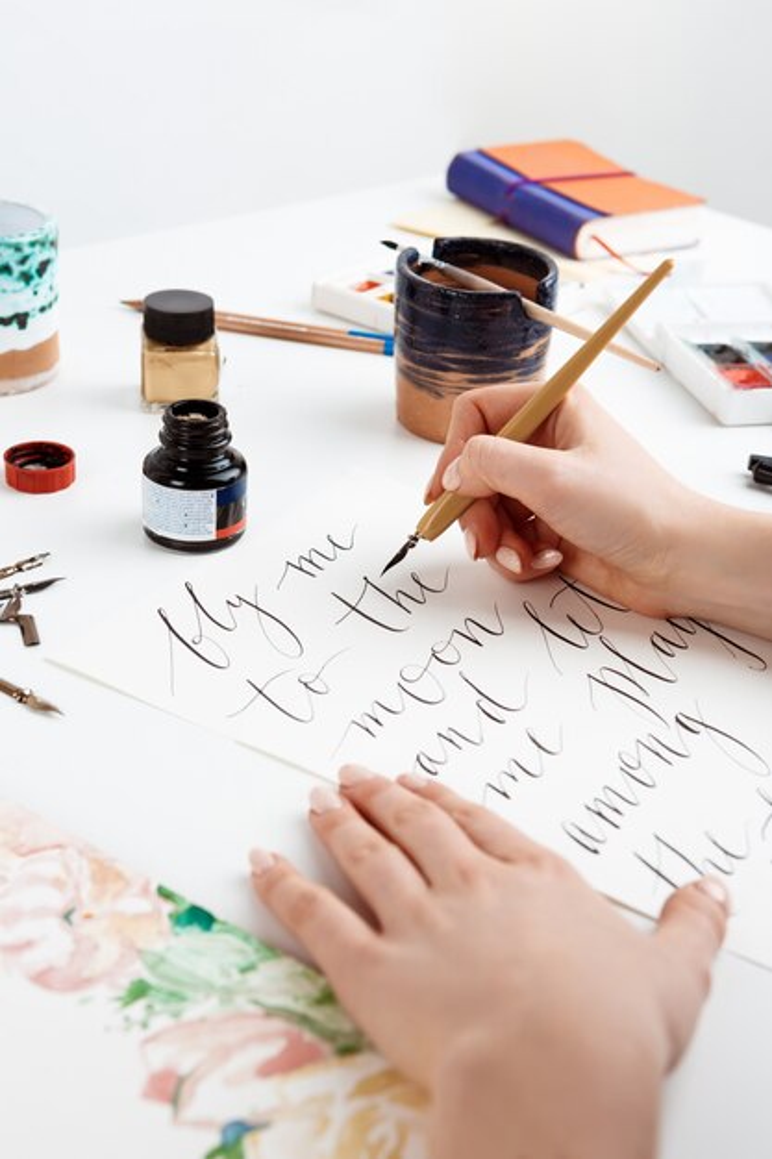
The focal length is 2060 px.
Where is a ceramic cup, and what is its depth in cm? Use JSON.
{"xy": [467, 326], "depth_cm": 92.2}
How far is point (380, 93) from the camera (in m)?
1.585
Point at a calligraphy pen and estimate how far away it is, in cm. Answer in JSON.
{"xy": [534, 411], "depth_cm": 84.9}
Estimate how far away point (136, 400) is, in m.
0.965
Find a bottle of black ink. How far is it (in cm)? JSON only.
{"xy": [195, 480], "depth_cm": 83.0}
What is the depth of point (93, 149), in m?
1.399
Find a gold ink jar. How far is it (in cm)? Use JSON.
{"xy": [178, 348], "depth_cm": 93.7}
